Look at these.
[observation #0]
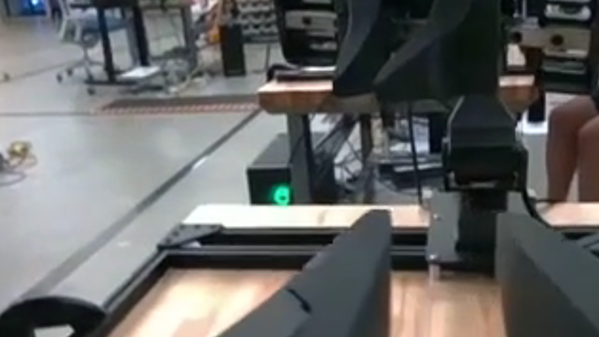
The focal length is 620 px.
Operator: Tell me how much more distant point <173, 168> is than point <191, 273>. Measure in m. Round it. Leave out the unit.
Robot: 2.8
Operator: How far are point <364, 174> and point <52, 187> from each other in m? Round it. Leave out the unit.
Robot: 1.8
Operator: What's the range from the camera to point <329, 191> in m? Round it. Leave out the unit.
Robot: 2.1
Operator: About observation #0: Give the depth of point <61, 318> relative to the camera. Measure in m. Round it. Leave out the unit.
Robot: 0.6
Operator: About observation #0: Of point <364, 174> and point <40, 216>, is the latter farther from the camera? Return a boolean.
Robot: true
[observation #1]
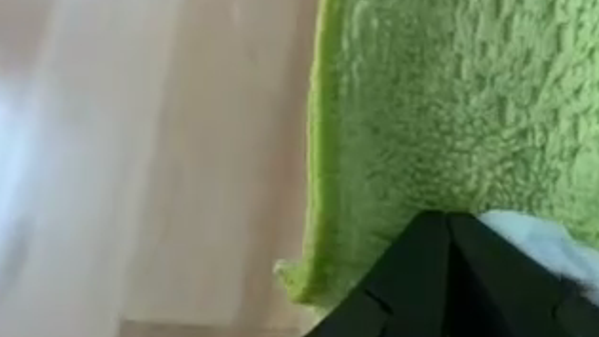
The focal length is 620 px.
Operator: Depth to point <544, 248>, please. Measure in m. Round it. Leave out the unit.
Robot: 0.1
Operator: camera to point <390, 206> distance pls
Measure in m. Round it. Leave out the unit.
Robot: 0.1
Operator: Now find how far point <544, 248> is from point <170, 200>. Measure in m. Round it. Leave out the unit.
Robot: 0.1
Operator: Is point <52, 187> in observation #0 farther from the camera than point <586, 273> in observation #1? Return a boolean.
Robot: true
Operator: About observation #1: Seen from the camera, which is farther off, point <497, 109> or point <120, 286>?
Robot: point <120, 286>
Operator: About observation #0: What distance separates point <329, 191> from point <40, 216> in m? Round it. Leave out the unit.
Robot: 1.6
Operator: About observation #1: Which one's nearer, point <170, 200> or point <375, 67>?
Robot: point <375, 67>
